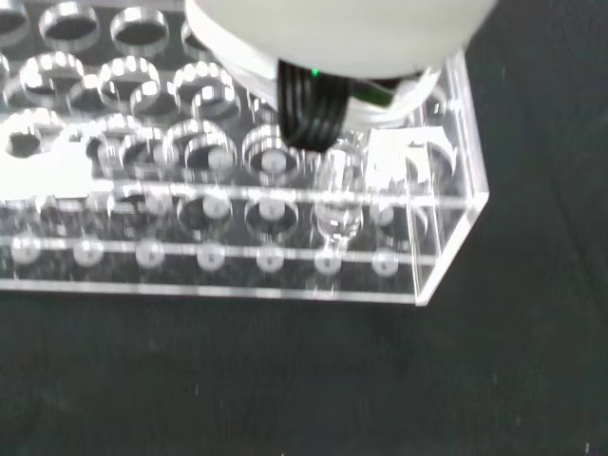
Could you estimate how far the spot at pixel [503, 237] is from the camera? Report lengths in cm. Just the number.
25.8
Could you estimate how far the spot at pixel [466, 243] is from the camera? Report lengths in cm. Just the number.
25.5
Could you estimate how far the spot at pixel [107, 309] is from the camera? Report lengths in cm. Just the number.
22.3
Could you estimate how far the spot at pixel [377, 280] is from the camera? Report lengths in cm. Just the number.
24.0
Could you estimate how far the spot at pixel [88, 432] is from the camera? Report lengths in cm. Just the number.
19.9
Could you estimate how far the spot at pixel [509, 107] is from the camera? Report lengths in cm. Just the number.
30.2
